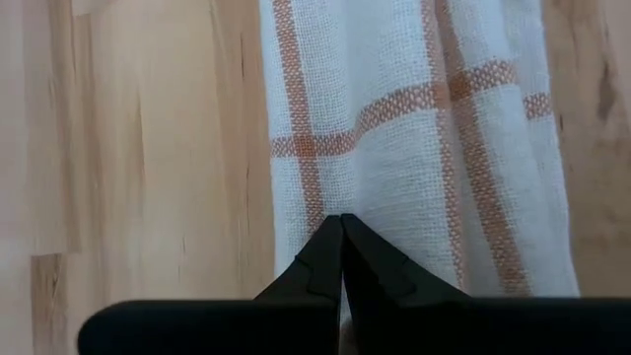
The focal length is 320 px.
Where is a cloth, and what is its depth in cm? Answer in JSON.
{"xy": [412, 131], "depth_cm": 9.5}
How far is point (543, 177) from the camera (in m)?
0.092
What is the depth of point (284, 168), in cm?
11.6
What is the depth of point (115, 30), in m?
0.151
